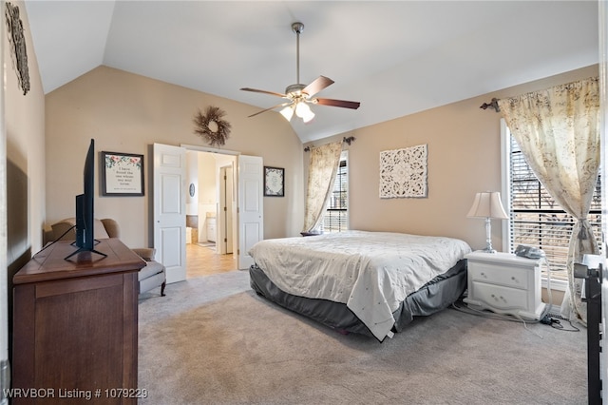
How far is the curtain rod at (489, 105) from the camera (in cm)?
340.1
